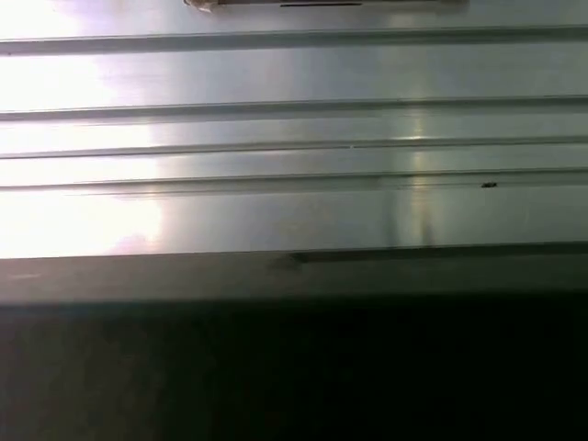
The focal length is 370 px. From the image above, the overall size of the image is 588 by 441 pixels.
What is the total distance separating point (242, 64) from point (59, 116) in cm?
10.5

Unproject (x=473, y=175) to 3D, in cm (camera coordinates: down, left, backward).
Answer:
(-2.7, -10.3, -20.5)

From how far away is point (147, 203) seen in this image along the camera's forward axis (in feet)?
0.676

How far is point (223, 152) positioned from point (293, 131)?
0.133ft

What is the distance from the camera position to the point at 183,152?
0.203 metres

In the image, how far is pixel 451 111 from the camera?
0.200 meters

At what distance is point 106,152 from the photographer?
0.661ft

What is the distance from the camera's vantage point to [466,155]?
204mm

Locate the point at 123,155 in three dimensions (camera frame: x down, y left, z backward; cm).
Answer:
(-3.8, 9.4, -20.3)

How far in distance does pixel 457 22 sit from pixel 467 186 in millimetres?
90

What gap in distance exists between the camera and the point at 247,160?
20.4cm

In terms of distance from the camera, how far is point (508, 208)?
207mm

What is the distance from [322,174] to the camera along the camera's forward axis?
0.205m

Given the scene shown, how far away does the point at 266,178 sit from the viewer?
0.677 feet

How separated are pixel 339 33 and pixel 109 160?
145 mm

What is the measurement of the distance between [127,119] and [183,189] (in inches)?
1.90

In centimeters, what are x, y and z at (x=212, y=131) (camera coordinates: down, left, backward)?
(-5.1, 4.4, -20.1)

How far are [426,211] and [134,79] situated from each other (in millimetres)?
178
